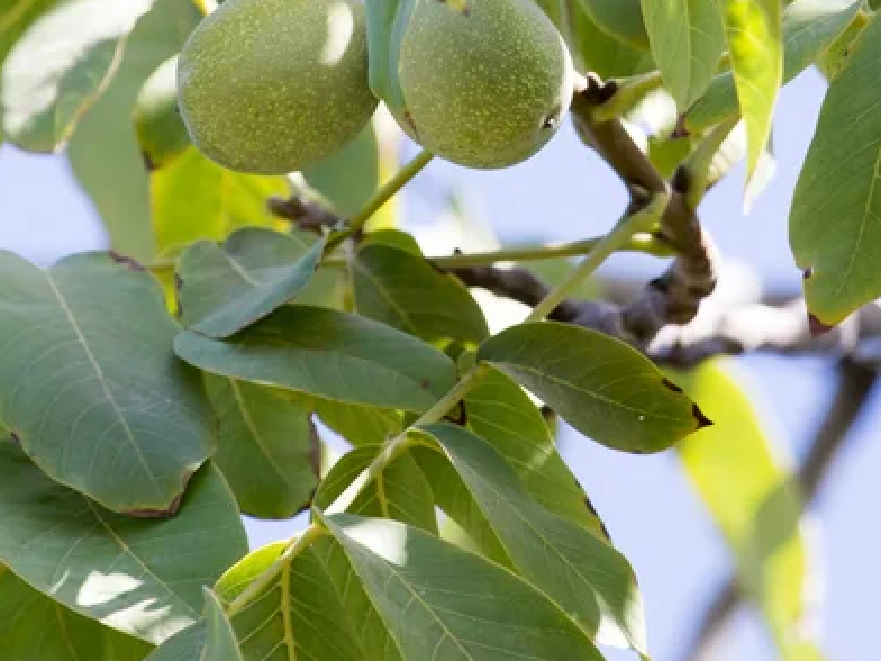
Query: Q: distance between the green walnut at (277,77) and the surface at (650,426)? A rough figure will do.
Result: About 4 in, straight-line.
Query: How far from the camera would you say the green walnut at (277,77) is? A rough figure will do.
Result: The green walnut at (277,77) sits about 24 in away.
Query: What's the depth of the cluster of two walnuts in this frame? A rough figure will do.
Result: 24 in.
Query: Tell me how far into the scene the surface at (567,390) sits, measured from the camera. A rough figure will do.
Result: The camera is 24 in from the surface at (567,390).
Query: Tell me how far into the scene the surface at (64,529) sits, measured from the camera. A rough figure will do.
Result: I'd estimate 23 in.
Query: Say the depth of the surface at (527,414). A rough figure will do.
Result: Estimated at 24 in.
